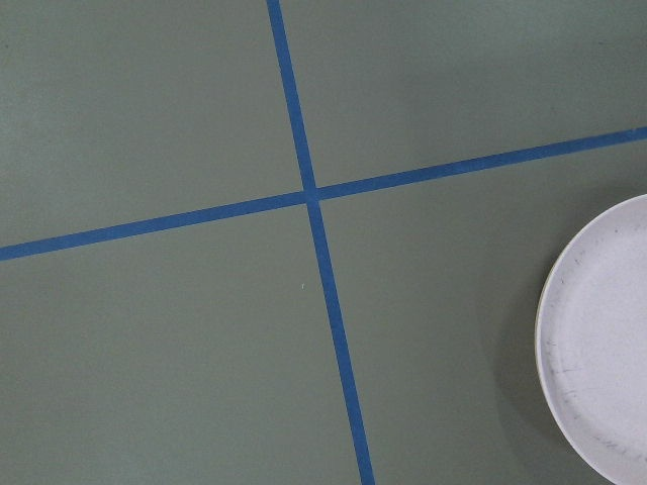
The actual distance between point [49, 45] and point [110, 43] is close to 4.7 cm.
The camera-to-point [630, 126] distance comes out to 38.3 cm.
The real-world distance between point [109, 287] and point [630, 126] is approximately 43.2 cm.
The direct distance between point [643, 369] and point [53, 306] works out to 45.4 cm.
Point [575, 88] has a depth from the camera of 38.3 cm.
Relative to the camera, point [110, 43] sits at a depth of 36.5 cm.
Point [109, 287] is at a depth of 35.3 cm.
